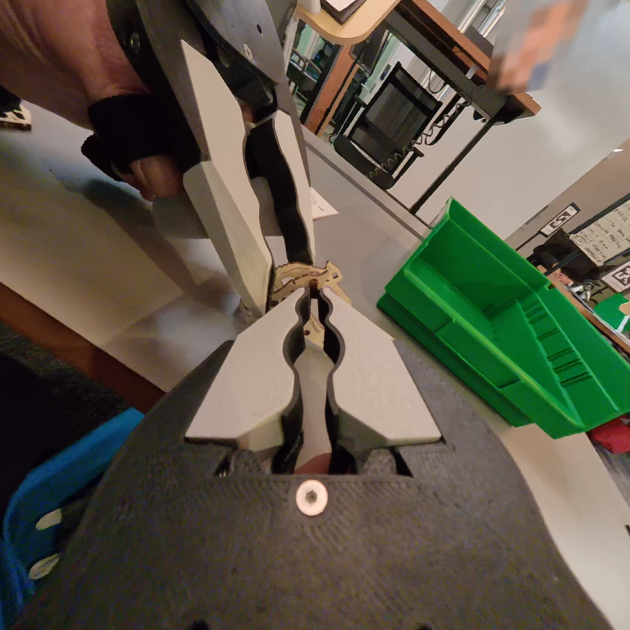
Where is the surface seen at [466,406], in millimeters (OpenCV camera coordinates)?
(41, 25, 72)

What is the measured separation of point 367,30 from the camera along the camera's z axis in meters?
0.358

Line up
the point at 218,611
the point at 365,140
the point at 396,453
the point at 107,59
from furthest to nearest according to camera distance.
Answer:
the point at 365,140
the point at 107,59
the point at 396,453
the point at 218,611

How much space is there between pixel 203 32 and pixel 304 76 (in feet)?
7.040

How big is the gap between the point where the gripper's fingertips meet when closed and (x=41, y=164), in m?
0.181

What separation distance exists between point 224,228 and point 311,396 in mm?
104

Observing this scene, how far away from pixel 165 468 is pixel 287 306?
0.070 metres

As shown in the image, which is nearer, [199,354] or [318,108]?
[199,354]

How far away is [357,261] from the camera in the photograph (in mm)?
324

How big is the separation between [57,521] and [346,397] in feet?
2.086

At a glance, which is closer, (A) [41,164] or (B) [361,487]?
(B) [361,487]

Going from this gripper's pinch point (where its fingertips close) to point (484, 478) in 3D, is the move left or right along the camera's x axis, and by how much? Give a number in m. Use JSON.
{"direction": "right", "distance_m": 0.036}

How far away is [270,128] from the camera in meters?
0.137

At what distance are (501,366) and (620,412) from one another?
0.090m

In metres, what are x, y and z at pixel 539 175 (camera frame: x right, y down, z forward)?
(3.111, -1.936, 3.656)

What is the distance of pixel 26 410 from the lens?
210mm

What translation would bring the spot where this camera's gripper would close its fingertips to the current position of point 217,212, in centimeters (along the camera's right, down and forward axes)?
(-3.8, -2.5, -4.9)

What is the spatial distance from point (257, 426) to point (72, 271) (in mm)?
131

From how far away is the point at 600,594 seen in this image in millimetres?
182

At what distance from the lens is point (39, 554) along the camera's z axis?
354 millimetres

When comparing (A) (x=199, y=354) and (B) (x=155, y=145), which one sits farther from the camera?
(A) (x=199, y=354)

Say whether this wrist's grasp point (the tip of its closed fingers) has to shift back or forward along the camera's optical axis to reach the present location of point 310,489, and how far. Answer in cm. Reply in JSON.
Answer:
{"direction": "back", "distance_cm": 10.1}

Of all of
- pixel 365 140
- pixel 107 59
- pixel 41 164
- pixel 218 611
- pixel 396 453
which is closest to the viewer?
pixel 218 611

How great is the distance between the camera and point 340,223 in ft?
1.233

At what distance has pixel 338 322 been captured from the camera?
10.4 cm

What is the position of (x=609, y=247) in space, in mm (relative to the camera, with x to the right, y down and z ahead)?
(1393, -317, 1248)

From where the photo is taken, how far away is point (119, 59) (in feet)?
0.337
